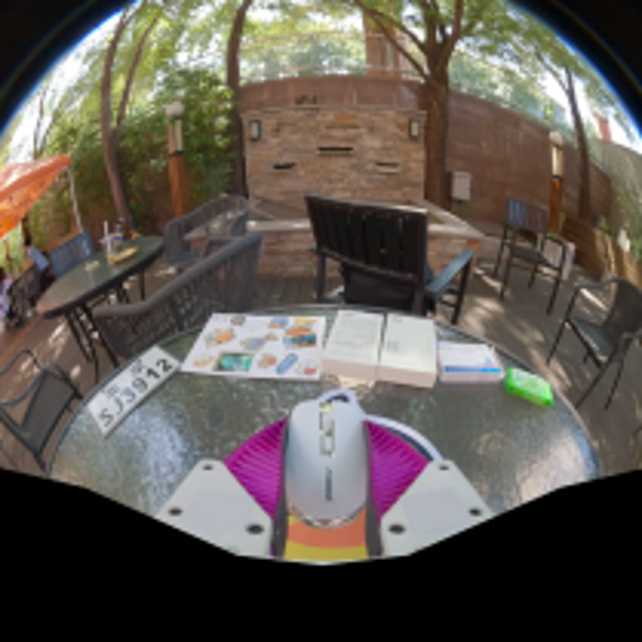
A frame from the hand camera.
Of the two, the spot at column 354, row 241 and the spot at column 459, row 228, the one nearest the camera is the spot at column 354, row 241.
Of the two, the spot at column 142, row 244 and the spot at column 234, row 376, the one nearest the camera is the spot at column 234, row 376.
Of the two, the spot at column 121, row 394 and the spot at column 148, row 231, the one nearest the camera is the spot at column 121, row 394.
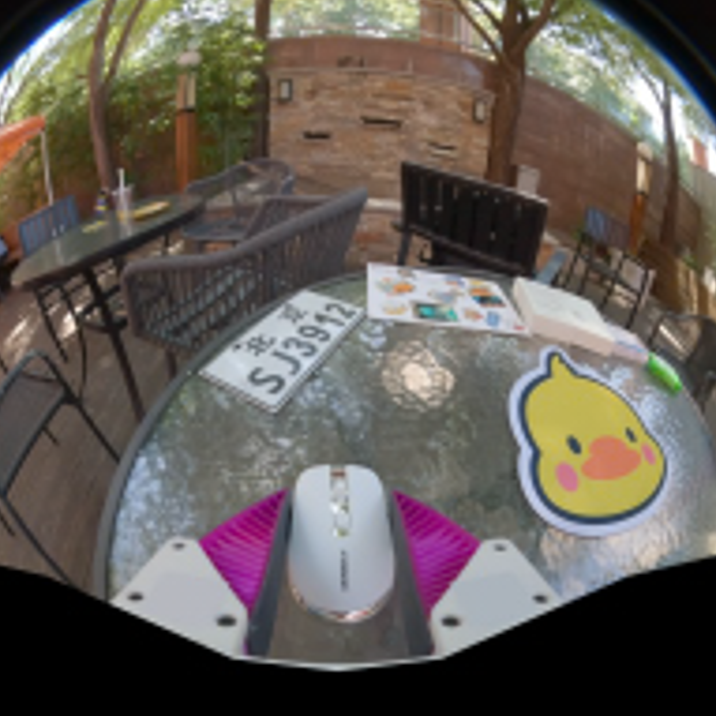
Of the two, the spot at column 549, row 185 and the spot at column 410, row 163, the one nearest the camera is the spot at column 410, row 163.
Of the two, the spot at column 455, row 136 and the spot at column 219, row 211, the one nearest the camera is the spot at column 219, row 211.
